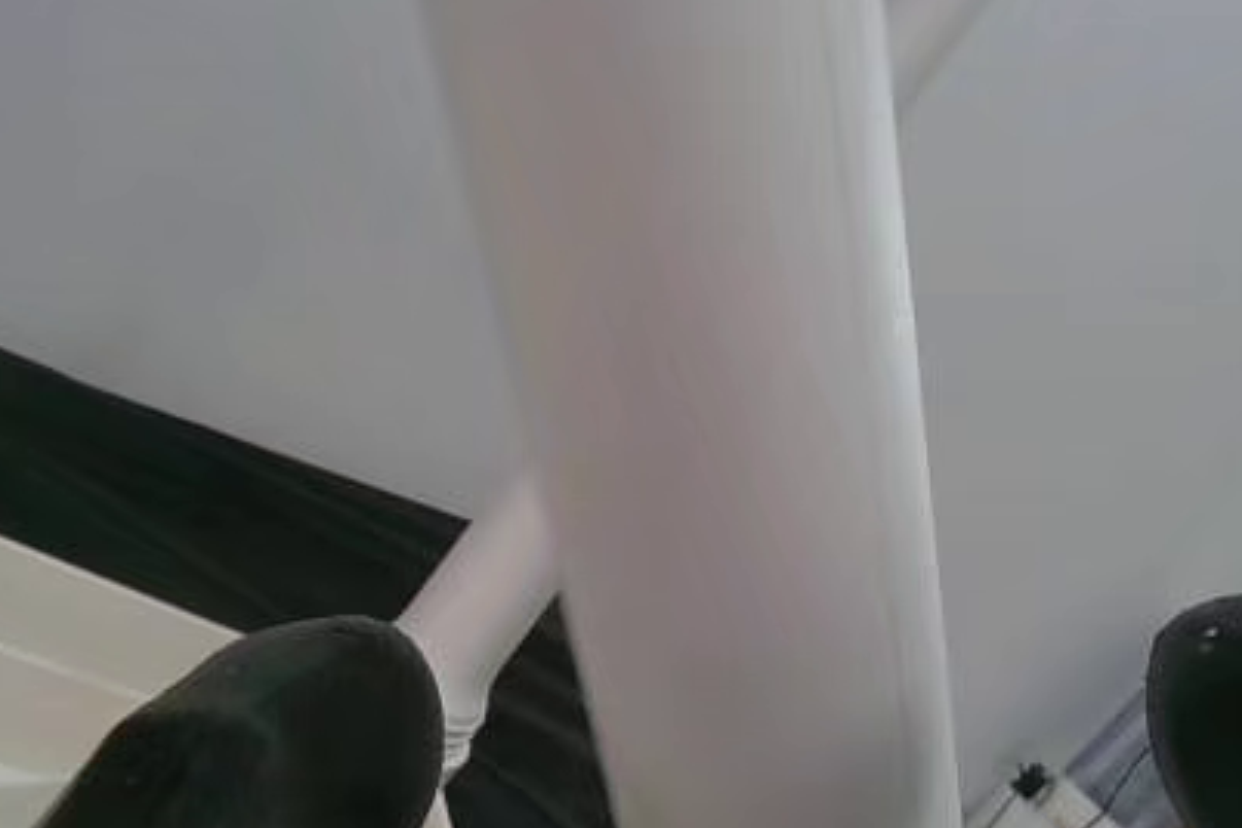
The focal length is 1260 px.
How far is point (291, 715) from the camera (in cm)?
7.8
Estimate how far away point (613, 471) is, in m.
0.093
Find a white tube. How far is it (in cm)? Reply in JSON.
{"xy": [736, 298], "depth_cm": 8.6}
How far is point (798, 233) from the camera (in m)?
0.086
